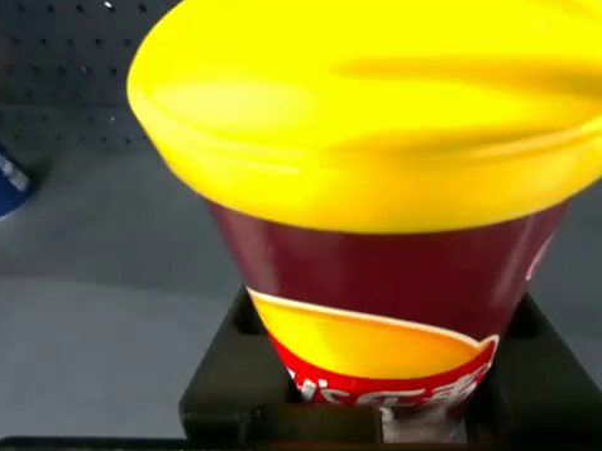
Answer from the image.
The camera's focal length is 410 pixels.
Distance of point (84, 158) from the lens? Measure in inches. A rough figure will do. 17 inches.
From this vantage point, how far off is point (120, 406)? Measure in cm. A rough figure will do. 25 centimetres.
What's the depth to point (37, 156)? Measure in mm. 428 millimetres.
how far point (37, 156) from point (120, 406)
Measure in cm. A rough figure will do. 29 centimetres.
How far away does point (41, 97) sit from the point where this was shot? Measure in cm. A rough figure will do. 40 centimetres.
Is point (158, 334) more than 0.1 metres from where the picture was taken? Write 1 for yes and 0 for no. 1
